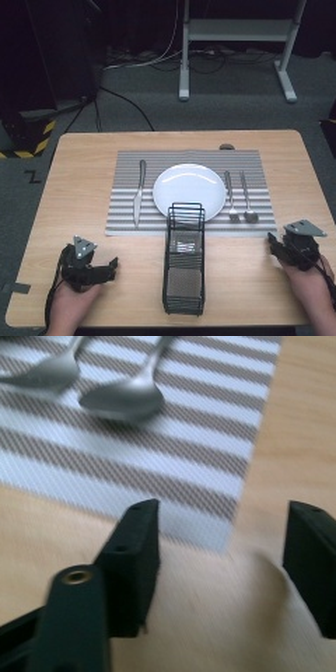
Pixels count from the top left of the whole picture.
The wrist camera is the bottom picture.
**Looking at this photo, what's the depth of point (74, 381) in cm?**
approximately 16.1 cm

**How far from the camera would you say the spoon at (121, 399) is in cm?**
approximately 15.2 cm

**Which object, point (24, 636) or point (280, 591), has more distance to the camera?**
point (280, 591)

**Tell me which of point (128, 407) and point (163, 588) is more distant from the lens.**
point (128, 407)

**Estimate, in the real 3D scene, the distance from the spoon at (121, 399) to point (280, 591). Report lengths in cm.**
approximately 11.4 cm

**What's the depth to point (23, 476) in cm?**
approximately 12.9 cm

**Under 8.1 cm from the camera, point (80, 499)?**
no

